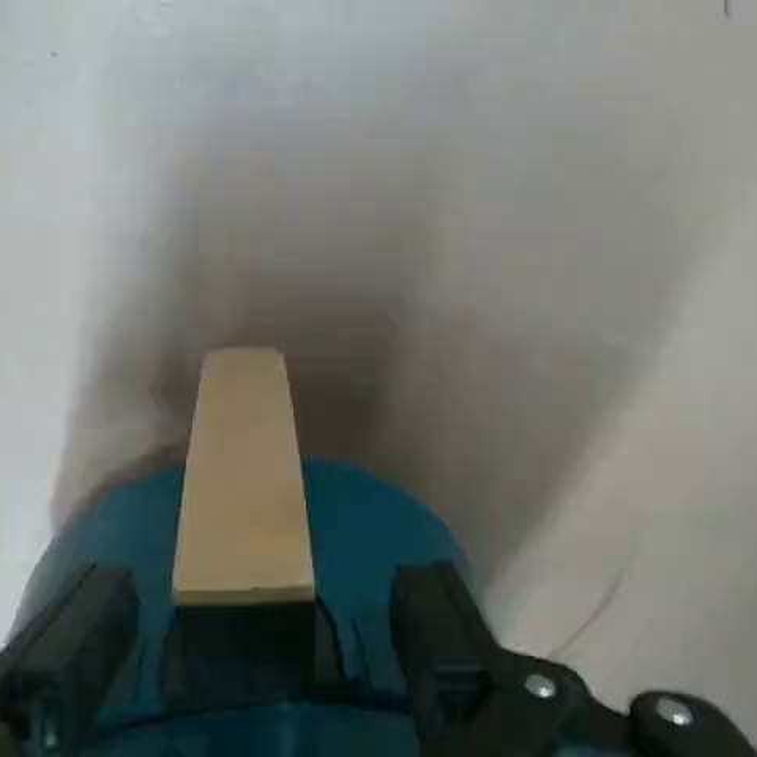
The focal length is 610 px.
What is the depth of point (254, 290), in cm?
25.2
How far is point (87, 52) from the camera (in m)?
0.208
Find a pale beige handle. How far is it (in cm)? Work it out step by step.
Pixel: (242, 532)
Opposite edges: (185, 477), (300, 474)
Apparent span = sqrt((300 - 185)^2 + (477 - 474)^2) = 115 px
Real span ≈ 3.3 cm
Distance = focal length * real span / apparent span = 610 * 3.3 / 115 = 17.5 cm
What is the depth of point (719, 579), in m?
0.355
